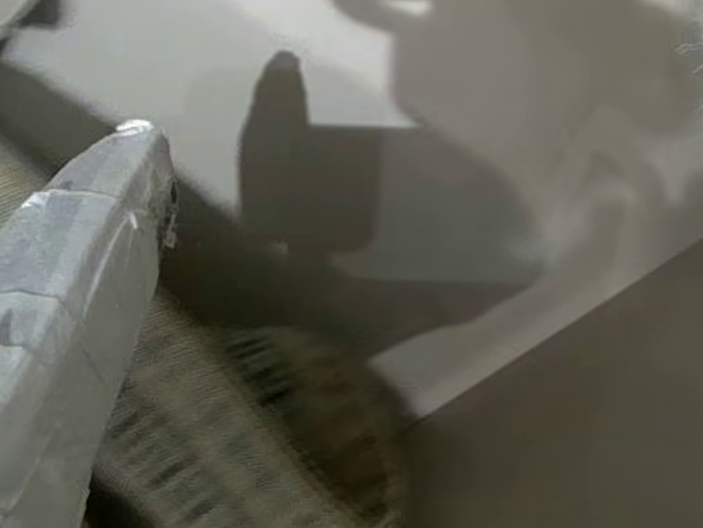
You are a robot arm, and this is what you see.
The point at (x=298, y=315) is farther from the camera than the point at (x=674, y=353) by 4.8 cm.
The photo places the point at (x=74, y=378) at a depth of 10.8 cm.
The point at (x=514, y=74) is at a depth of 21.0 cm.
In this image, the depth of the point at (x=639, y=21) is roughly 19.8 cm.
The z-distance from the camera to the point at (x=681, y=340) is 21.1 cm.
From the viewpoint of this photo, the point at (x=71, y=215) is 12.3 cm away.
